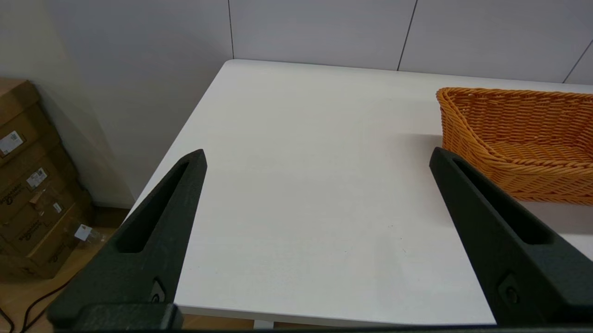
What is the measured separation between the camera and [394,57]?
2.287 feet

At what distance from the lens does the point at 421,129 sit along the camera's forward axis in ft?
1.752

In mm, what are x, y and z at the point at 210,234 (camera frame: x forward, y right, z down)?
(338, -103, 72)

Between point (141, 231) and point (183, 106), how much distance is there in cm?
79.5

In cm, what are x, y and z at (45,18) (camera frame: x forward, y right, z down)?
(66.4, -57.2, -34.1)

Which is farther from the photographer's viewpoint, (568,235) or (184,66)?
(184,66)

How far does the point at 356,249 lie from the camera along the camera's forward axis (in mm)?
336

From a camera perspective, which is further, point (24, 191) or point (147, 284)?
point (24, 191)

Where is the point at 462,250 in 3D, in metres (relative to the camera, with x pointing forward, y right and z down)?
(0.343, 0.186, 0.092)

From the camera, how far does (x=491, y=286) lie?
0.084 meters

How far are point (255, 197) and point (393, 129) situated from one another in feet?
0.928

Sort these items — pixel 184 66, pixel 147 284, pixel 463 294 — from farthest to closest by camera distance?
1. pixel 184 66
2. pixel 463 294
3. pixel 147 284

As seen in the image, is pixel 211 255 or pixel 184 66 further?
pixel 184 66

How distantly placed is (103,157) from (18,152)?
20.4 centimetres

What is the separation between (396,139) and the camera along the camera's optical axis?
0.503 metres

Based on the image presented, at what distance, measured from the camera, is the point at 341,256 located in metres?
0.327

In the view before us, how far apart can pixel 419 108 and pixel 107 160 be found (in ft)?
3.118

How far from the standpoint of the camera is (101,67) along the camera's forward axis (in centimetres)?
73.3

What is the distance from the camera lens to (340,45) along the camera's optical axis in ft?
2.236

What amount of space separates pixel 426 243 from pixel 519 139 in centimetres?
29.1

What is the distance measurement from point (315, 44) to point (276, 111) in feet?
0.788

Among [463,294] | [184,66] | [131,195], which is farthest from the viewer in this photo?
[131,195]

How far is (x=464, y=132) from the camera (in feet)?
1.214
